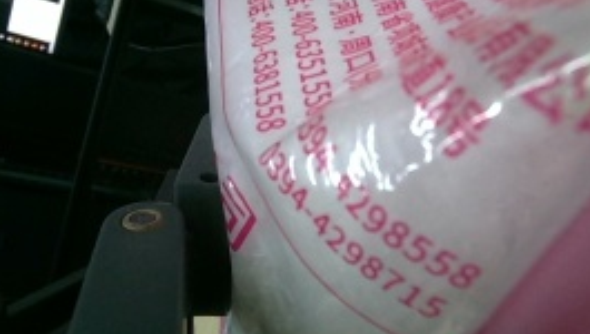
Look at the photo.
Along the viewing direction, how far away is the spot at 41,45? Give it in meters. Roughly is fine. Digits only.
1.73
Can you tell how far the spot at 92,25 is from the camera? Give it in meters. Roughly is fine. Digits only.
1.74
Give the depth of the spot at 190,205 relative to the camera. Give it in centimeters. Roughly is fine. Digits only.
9
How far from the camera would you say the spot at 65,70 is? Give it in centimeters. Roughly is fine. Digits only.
181
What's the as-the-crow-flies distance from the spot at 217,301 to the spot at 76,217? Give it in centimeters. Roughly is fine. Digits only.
136
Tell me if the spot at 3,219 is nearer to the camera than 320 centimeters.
Yes
